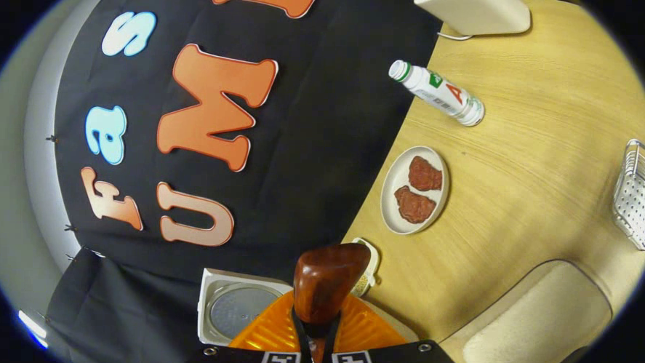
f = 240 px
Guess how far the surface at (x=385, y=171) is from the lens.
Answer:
66.6 cm
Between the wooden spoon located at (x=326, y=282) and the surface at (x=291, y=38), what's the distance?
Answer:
63.7 cm
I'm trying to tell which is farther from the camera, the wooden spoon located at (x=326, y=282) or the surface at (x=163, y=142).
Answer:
the surface at (x=163, y=142)
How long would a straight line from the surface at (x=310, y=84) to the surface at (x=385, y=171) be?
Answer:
34.9 cm
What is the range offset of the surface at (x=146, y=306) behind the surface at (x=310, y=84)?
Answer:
12.8 cm
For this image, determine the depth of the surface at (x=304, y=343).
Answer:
7.6 cm
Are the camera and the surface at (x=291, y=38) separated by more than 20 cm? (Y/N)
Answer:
Y
